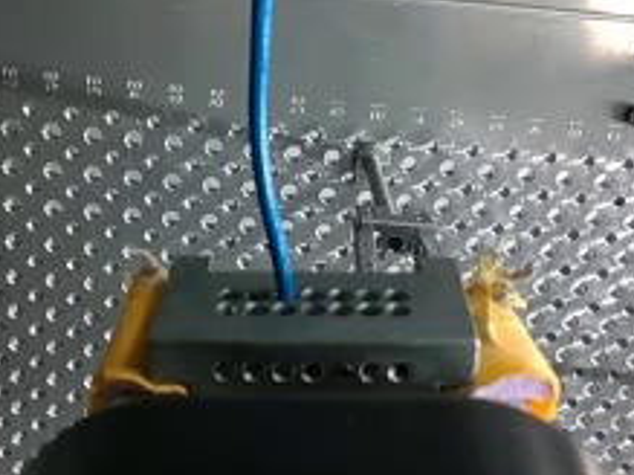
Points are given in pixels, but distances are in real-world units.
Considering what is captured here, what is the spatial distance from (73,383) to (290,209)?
0.159 meters

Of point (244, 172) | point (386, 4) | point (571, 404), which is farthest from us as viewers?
point (571, 404)

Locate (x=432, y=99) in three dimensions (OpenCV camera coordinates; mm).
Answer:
(57, -68, 431)

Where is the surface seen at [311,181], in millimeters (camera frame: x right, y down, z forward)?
(-3, -29, 444)

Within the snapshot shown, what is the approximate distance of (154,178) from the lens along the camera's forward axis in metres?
0.442

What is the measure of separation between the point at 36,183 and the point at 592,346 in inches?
12.26

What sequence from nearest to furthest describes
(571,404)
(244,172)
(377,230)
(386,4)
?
(377,230)
(386,4)
(244,172)
(571,404)

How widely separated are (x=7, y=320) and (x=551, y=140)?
302 millimetres

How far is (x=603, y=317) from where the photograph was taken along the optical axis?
0.475 meters

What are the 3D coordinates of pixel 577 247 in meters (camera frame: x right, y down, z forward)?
(0.138, 0.005, 0.460)

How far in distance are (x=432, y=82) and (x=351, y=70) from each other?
0.132 feet

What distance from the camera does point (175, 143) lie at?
437 mm

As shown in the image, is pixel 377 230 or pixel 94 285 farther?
pixel 94 285

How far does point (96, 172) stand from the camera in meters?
0.444

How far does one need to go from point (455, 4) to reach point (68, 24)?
18.5 cm

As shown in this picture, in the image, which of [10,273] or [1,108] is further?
[10,273]

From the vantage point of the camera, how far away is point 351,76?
0.426 metres

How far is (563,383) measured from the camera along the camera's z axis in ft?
1.605

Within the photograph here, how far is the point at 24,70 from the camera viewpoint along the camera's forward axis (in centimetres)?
42.1

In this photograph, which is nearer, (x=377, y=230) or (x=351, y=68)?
(x=377, y=230)

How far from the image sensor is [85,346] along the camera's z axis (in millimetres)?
474

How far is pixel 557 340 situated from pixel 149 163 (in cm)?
24.1

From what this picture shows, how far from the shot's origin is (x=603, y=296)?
47.1 cm
